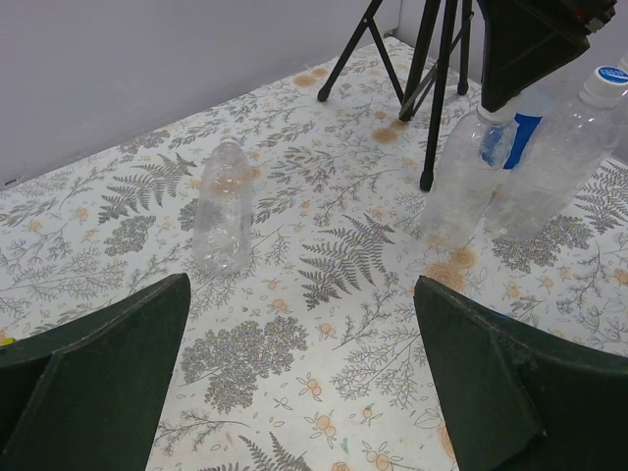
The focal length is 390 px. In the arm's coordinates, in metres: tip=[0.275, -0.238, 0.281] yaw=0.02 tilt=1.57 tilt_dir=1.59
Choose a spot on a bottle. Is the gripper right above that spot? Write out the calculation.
Bottle: at (221, 237)
Where the gripper would land: (299, 440)
Gap right in the picture ≈ -0.101 m
Gap up in the picture ≈ 0.229 m
Picture right, in the arm's axes = (cos(yaw), sin(yaw)) = (cos(0.02), sin(0.02)) = (1.000, 0.020)
Picture up, in the arm's axes = (-sin(yaw), cos(yaw)) = (-0.020, 1.000)
Move = gap right × picture right + gap up × picture up = -0.101 × (1.000, 0.020) + 0.229 × (-0.020, 1.000) = (-0.106, 0.227) m
Target = tip + move = (0.275, -0.238) + (-0.106, 0.227) = (0.169, -0.011) m
Distance to move = √((-0.106)² + 0.227²) = 0.251 m
Lined up (within 0.02 m)? 0.251 ≥ 0.02, so no
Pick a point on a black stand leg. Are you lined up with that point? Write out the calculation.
Black stand leg: at (430, 137)
Where the gripper would land: (299, 440)
Gap right in the picture ≈ 0.165 m
Gap up in the picture ≈ 0.338 m
Picture right, in the arm's axes = (cos(yaw), sin(yaw)) = (cos(0.02), sin(0.02)) = (1.000, 0.020)
Picture up, in the arm's axes = (-sin(yaw), cos(yaw)) = (-0.020, 1.000)
Move = gap right × picture right + gap up × picture up = 0.165 × (1.000, 0.020) + 0.338 × (-0.020, 1.000) = (0.158, 0.341) m
Target = tip + move = (0.275, -0.238) + (0.158, 0.341) = (0.433, 0.103) m
Distance to move = √(0.158² + 0.341²) = 0.376 m
Lined up (within 0.02 m)? 0.376 ≥ 0.02, so no
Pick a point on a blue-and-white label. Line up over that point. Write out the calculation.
Blue-and-white label: at (611, 74)
Where the gripper would land: (299, 440)
Gap right in the picture ≈ 0.265 m
Gap up in the picture ≈ 0.238 m
Picture right, in the arm's axes = (cos(yaw), sin(yaw)) = (cos(0.02), sin(0.02)) = (1.000, 0.020)
Picture up, in the arm's axes = (-sin(yaw), cos(yaw)) = (-0.020, 1.000)
Move = gap right × picture right + gap up × picture up = 0.265 × (1.000, 0.020) + 0.238 × (-0.020, 1.000) = (0.260, 0.243) m
Target = tip + move = (0.275, -0.238) + (0.260, 0.243) = (0.535, 0.005) m
Distance to move = √(0.260² + 0.243²) = 0.356 m
Lined up already (within 0.02 m)? 0.356 ≥ 0.02, so no
